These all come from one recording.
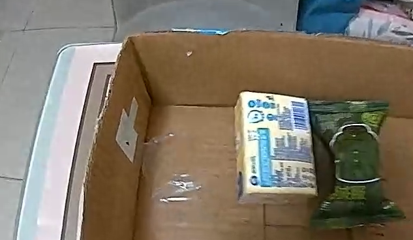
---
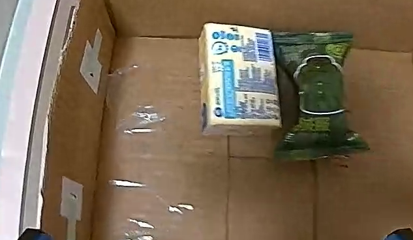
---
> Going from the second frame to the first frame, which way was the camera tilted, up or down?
Up.
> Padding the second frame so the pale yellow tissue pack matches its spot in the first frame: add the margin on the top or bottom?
Top.
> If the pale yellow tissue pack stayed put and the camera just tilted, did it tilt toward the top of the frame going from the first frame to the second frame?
No.
